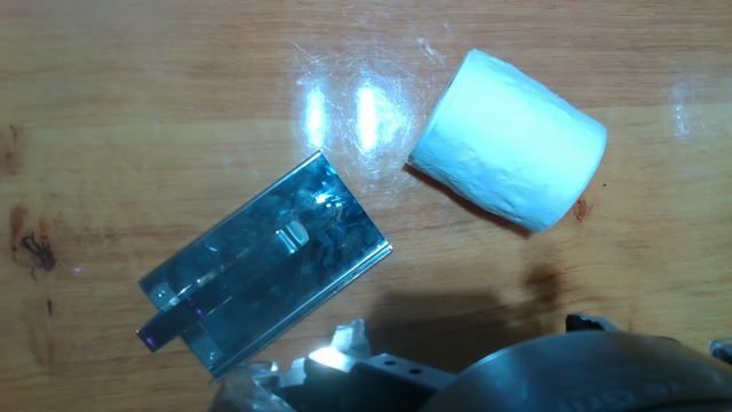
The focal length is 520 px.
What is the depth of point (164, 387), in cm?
43.1
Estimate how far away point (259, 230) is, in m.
0.423
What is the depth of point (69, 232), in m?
0.428
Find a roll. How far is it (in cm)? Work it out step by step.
Pixel: (509, 142)
Opposite edges: (439, 102), (584, 189)
Apparent size = √((584 − 439)² + (189 − 102)²) = 169 px
Actual size ≈ 11.1 cm
Depth = focal length × actual size / apparent size = 520 × 11.1 / 169 = 34.2 cm
